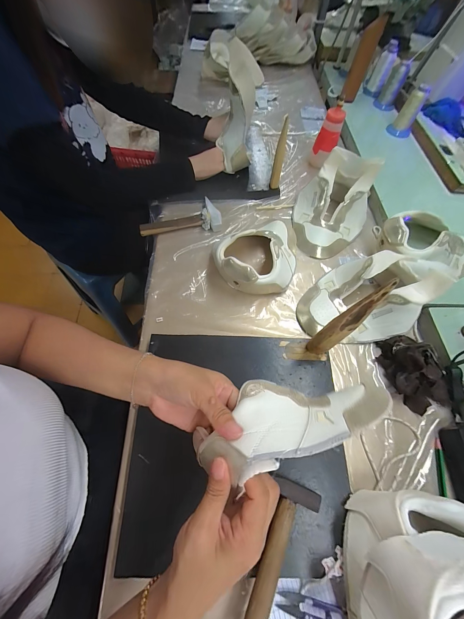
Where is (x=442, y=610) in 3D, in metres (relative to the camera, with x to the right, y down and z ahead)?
(0.181, 0.258, 0.210)

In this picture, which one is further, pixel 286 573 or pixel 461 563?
pixel 286 573

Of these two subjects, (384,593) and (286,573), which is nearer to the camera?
(384,593)

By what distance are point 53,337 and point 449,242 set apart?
0.672m

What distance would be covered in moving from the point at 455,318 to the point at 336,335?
298 millimetres

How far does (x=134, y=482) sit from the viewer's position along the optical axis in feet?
1.368

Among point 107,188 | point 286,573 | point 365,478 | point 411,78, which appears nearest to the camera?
point 286,573

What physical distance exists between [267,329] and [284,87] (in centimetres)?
102.0

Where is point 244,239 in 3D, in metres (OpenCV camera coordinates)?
(0.027, -0.152, 0.533)

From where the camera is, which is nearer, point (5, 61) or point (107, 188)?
point (5, 61)

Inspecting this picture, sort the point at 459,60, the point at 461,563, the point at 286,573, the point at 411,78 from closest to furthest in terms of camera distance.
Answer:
the point at 461,563, the point at 286,573, the point at 459,60, the point at 411,78

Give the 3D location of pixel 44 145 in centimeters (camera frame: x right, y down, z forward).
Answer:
(-34.1, -29.8, 44.4)

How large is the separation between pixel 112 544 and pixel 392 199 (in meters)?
1.447

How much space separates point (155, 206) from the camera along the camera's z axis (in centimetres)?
63.5

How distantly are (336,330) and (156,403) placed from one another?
24.3 cm

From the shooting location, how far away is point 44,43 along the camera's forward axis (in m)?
0.461

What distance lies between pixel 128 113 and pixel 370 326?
30.85 inches

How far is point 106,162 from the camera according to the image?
61.5 centimetres

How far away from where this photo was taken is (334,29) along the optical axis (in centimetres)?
109.0

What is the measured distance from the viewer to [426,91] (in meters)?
0.660

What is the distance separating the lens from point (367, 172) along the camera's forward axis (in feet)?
1.753

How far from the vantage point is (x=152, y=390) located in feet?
0.848

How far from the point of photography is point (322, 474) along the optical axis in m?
0.337
